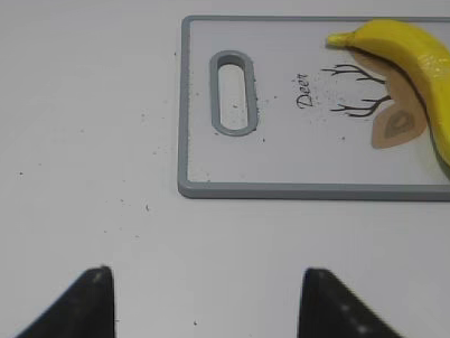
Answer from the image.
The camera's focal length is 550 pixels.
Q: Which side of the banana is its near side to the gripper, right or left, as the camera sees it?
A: left
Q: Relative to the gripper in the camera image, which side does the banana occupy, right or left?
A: right
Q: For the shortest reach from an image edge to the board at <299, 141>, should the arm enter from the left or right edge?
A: right
